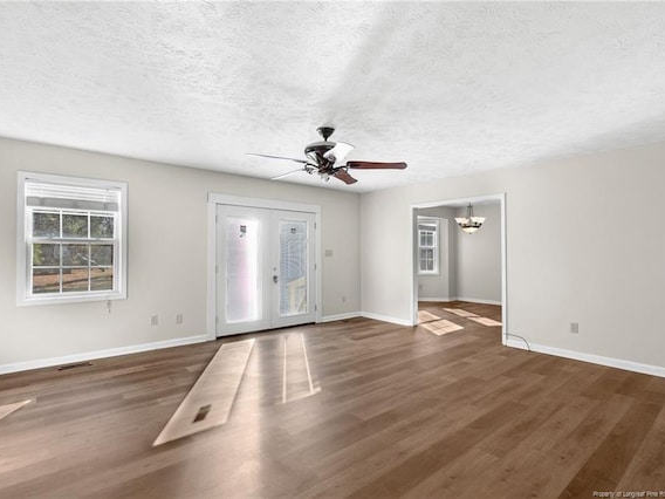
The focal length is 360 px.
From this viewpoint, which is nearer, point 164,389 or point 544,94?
point 544,94

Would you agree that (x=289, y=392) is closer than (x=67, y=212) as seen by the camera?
Yes

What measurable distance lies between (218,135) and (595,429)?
4.34 m

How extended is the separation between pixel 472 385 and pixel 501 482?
1.56 metres

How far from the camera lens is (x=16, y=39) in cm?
222

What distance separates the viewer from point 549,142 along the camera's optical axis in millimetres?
4004

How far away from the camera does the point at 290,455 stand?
239cm

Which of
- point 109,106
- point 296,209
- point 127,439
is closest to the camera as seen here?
point 127,439

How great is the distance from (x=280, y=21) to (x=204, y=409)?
3001mm

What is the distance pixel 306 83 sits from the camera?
8.83 ft

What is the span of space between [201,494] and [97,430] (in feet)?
4.32

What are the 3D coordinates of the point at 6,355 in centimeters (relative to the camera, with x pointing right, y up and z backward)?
(-362, -118, -410)

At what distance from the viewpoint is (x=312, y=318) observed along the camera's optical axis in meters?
6.76

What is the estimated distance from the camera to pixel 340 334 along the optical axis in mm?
5882

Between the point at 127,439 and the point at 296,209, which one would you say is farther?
the point at 296,209

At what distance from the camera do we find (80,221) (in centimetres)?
458

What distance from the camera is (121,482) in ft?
7.03

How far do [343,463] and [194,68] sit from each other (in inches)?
111

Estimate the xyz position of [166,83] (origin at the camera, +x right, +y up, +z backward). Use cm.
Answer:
(-125, 125, -275)

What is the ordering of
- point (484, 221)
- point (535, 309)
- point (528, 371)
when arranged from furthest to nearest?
point (484, 221) → point (535, 309) → point (528, 371)

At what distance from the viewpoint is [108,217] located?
4.77 m

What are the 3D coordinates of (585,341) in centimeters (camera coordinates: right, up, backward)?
(322, -117, -442)

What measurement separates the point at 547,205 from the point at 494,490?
156 inches
